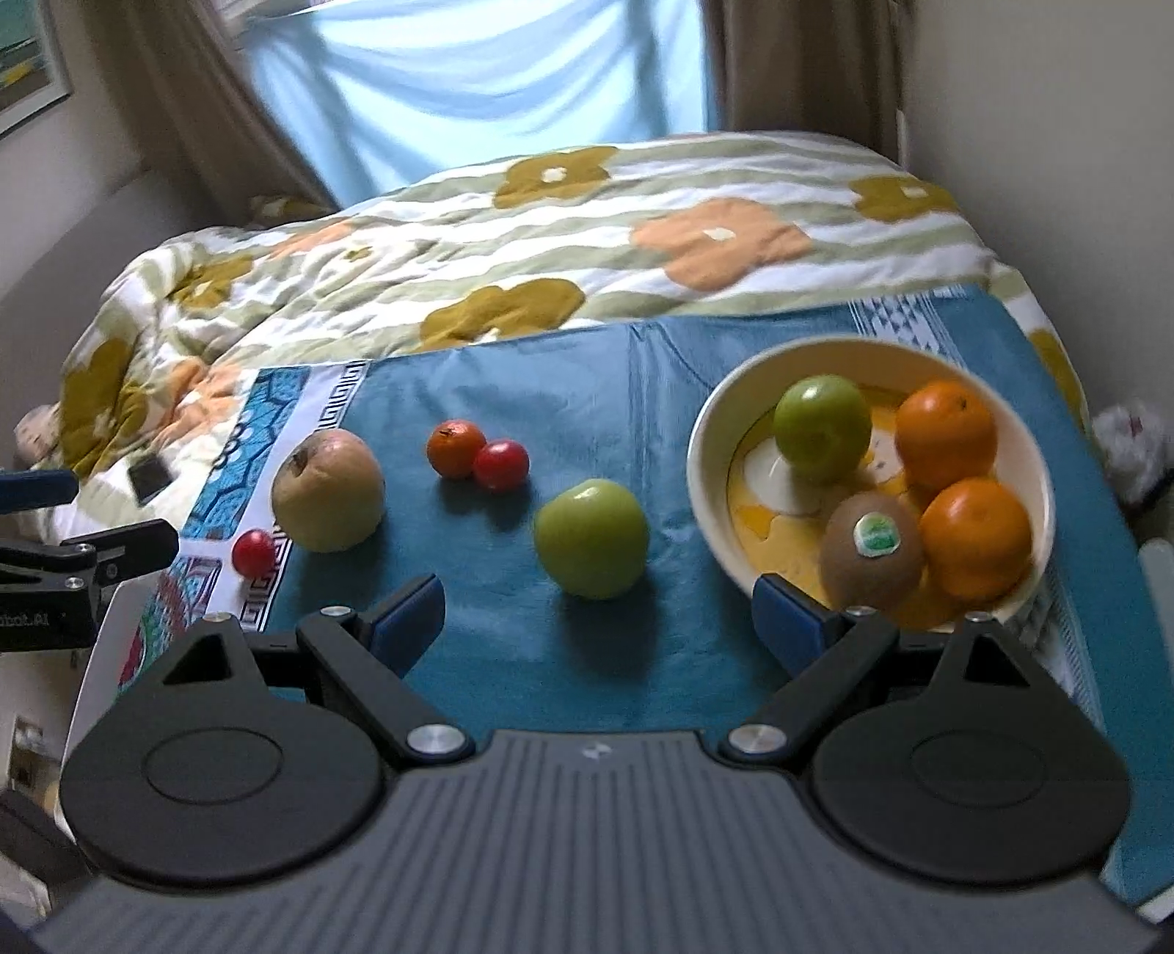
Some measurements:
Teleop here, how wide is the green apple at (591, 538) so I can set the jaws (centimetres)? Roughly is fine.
About 5cm, judging by the image.

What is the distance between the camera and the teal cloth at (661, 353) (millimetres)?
374mm, roughly.

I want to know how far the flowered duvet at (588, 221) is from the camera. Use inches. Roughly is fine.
Estimated at 36in.

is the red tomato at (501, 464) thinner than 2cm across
nope

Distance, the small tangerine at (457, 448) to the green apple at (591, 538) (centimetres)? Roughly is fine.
Around 12cm, point to point.

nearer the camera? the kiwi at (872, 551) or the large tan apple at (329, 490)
The kiwi, by the look of it.

